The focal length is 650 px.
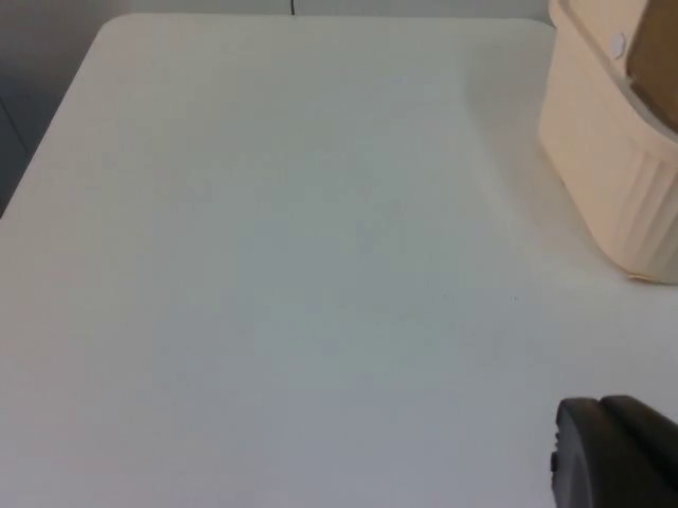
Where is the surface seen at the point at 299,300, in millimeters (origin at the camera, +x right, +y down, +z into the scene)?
(-33, 26, 484)

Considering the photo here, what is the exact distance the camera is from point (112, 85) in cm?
65.7

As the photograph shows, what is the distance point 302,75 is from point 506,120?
21.1 centimetres

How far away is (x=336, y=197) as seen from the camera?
0.554 meters

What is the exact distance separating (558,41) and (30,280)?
1.472 ft

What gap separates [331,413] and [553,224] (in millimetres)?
247

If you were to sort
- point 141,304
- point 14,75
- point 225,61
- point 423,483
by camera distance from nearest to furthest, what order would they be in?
point 423,483, point 141,304, point 225,61, point 14,75

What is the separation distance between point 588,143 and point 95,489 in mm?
410

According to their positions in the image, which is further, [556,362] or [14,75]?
[14,75]

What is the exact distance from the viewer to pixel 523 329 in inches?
18.37

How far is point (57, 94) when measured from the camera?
83.1 cm

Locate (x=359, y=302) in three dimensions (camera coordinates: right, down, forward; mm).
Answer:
(12, 27, 482)

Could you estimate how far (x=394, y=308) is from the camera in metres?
0.478

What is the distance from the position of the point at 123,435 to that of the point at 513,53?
53.9 centimetres

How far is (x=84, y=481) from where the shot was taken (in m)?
0.395

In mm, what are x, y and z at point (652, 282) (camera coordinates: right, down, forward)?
(232, 12, 492)

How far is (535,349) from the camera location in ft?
1.494

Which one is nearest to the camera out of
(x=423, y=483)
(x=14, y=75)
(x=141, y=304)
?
(x=423, y=483)

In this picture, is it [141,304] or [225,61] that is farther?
[225,61]

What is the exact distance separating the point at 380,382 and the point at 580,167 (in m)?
0.233

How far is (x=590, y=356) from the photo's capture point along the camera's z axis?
1.484 ft

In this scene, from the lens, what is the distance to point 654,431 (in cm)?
10.2

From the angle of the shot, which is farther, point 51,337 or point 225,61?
point 225,61
